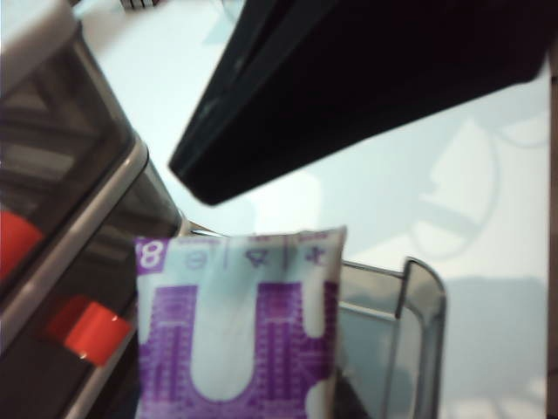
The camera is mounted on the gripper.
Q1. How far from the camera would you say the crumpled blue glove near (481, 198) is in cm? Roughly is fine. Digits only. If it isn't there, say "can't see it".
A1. can't see it

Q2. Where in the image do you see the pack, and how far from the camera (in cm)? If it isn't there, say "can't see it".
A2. (234, 336), 8 centimetres

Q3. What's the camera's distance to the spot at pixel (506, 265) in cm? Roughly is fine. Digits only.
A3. 30

